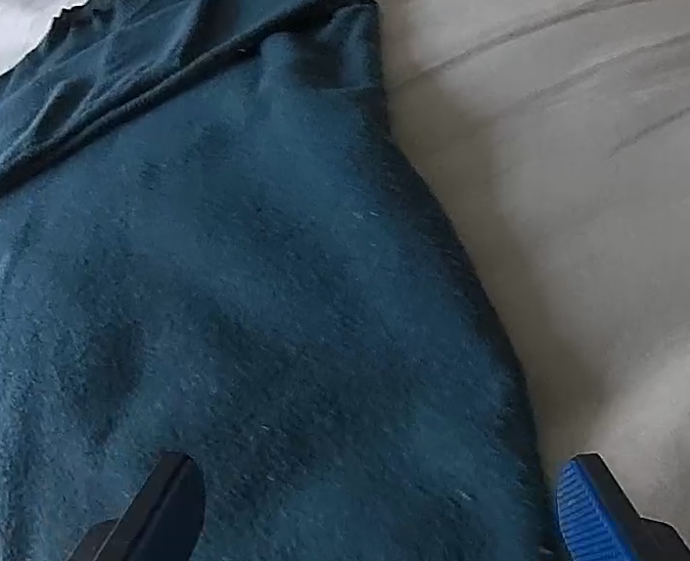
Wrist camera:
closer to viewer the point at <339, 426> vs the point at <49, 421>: the point at <339, 426>
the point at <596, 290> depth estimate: 19.9 centimeters
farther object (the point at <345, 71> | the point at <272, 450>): the point at <345, 71>
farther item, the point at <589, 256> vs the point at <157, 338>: the point at <157, 338>
